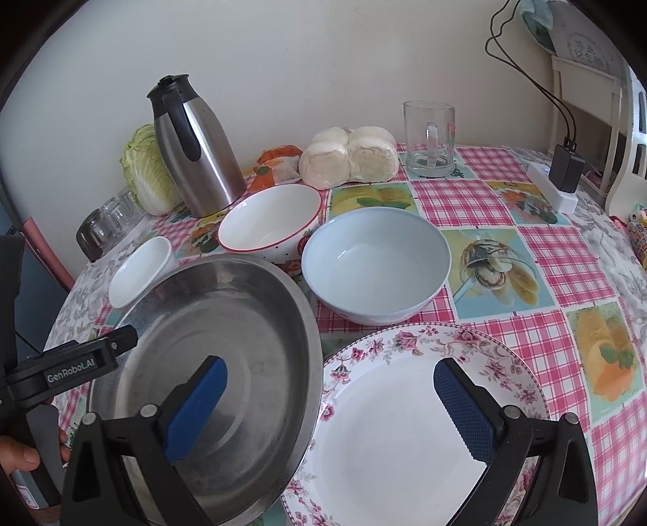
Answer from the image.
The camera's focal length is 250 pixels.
In this picture, how far from the camera is the pale blue bowl near 377,263?
a. 214mm b. 112mm
a.
What depth does the camera see the floral plate near 404,425 at?
a. 312mm b. 143mm
b.
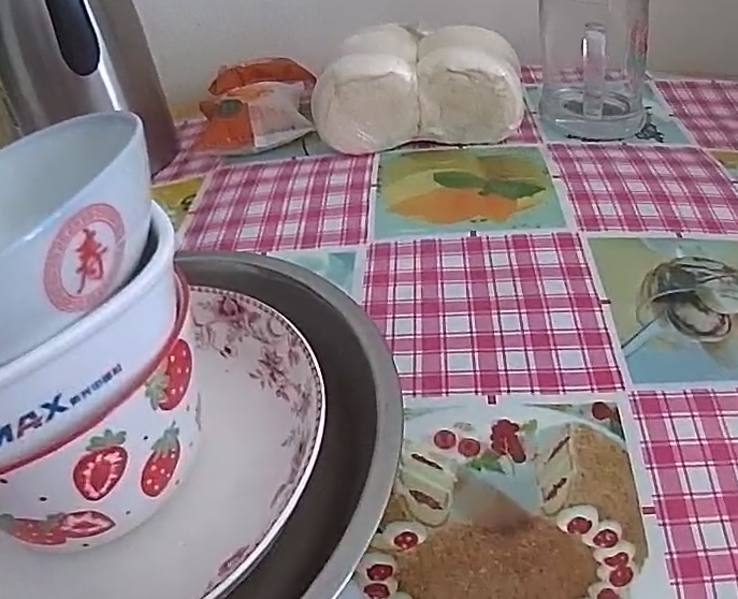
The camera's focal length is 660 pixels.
In this picture, how far from the camera is the white MAX bowl near 30,413?
a. 151mm b. 233mm
a.
What depth does the camera see the steel thermos near 62,16 at?
a. 383mm b. 229mm c. 136mm
a.
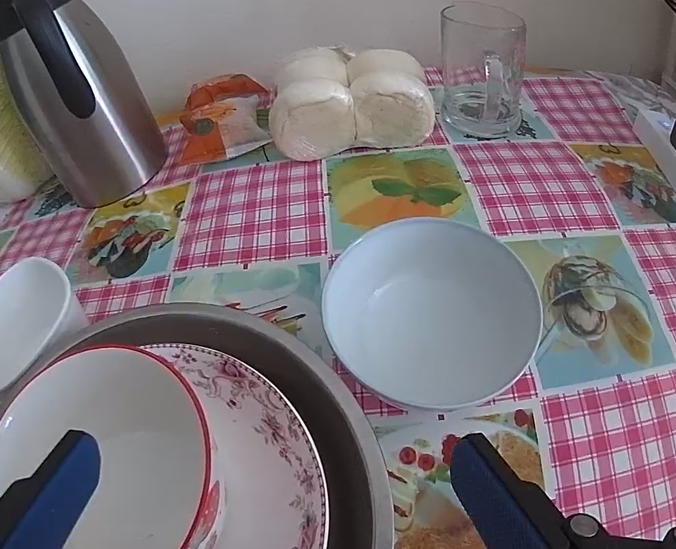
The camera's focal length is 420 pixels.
In this picture, how far from the camera is the round pale-blue bowl near 432,315?
a. 115mm b. 238mm
b.
What depth does the camera see the red-rimmed white ceramic bowl near 151,470 at?
a. 188mm b. 315mm
a.
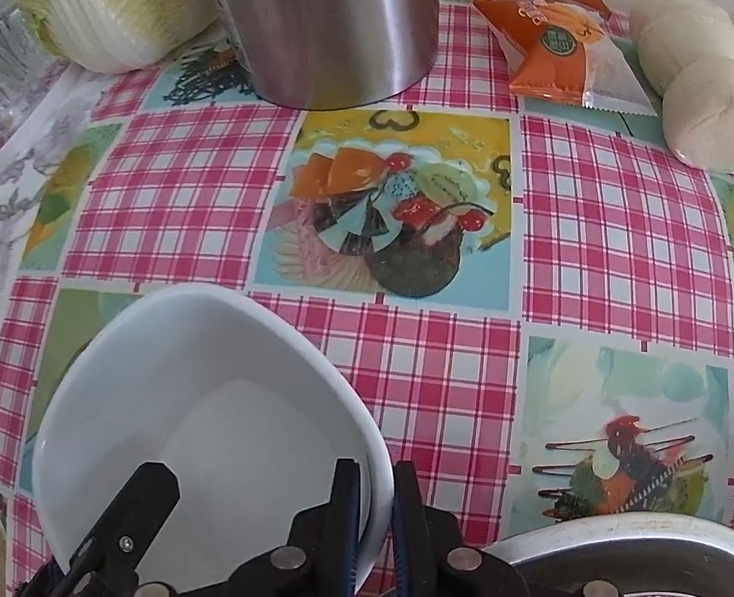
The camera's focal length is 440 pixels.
In this picture, how far from the camera is the home dining table near 611,224?
a. 195mm b. 91mm c. 415mm d. 43mm
a.
What depth does the camera see the surface at 729,525 at?
a. 52mm b. 84mm c. 136mm d. 222mm
c.
